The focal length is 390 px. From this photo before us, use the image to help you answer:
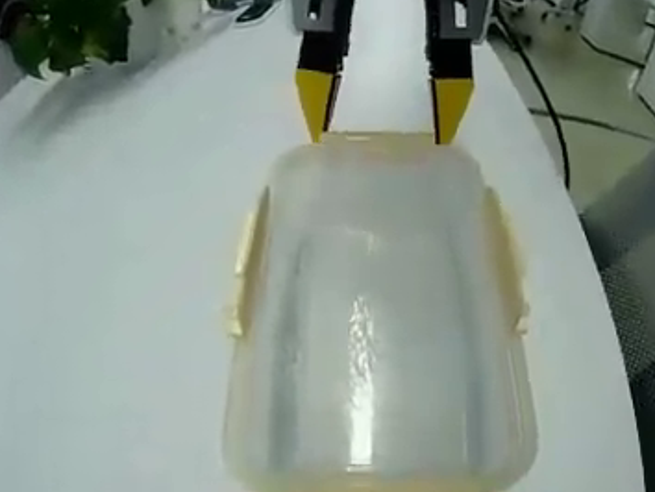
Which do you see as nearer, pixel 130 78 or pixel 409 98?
pixel 409 98

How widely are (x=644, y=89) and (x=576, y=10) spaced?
4.624 ft

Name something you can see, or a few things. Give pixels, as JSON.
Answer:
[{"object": "white table", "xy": [37, 339]}]

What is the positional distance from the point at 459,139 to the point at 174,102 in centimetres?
34.1

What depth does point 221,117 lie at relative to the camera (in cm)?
39.7

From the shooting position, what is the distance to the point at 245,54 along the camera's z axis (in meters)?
0.519

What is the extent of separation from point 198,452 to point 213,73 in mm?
470

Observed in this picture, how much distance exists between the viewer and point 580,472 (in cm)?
14.6

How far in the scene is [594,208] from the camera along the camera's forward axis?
257 millimetres

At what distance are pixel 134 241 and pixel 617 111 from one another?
8.970 feet

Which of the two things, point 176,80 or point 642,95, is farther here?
point 642,95

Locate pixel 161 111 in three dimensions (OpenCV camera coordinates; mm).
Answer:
(-208, -171, 437)

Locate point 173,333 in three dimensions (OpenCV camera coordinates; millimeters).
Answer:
(-100, 51, 233)

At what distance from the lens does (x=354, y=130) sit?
350 mm

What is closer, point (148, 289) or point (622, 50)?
point (148, 289)

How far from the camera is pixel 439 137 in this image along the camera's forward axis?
21.1 centimetres

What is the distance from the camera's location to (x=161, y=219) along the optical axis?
305mm

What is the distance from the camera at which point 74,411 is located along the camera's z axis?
0.207m
